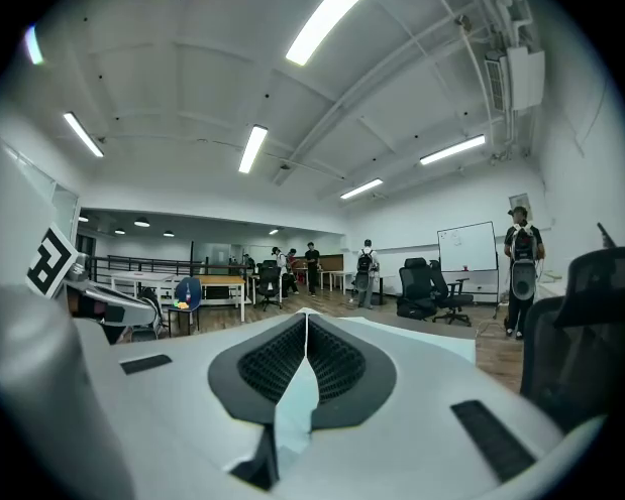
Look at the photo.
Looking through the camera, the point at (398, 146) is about 2.5m away.
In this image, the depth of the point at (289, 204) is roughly 4.2m.
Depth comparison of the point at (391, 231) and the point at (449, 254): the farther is the point at (391, 231).
